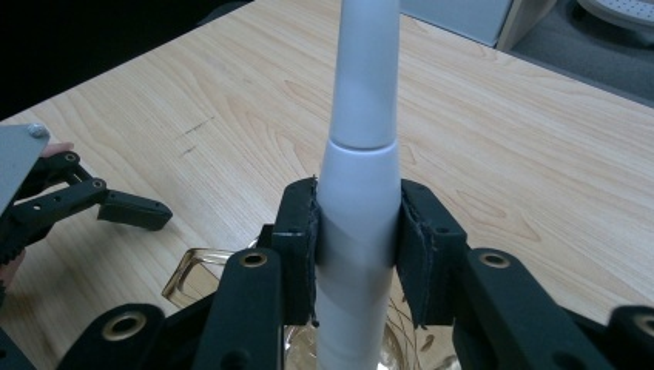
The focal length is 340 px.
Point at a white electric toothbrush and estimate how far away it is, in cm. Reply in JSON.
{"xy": [360, 196], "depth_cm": 8.3}
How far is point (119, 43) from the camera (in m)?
1.20
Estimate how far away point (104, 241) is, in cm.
23.2
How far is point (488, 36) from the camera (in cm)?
123.0
